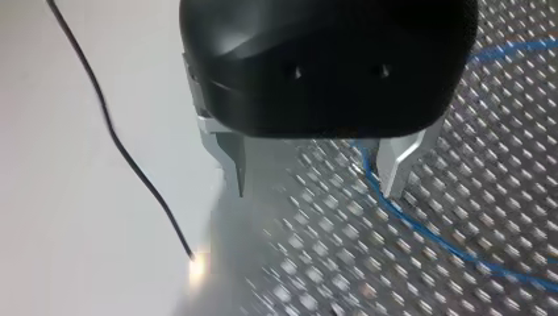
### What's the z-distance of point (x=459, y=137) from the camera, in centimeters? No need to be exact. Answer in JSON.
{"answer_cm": 35}

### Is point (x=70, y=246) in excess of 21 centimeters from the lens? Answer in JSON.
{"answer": true}

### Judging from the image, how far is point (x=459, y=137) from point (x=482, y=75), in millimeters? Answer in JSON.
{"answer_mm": 75}

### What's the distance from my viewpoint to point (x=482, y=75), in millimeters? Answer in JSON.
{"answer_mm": 382}

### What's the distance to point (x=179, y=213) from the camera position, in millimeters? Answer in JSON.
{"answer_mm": 329}

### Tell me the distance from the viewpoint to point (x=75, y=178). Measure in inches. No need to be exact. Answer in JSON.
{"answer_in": 14}

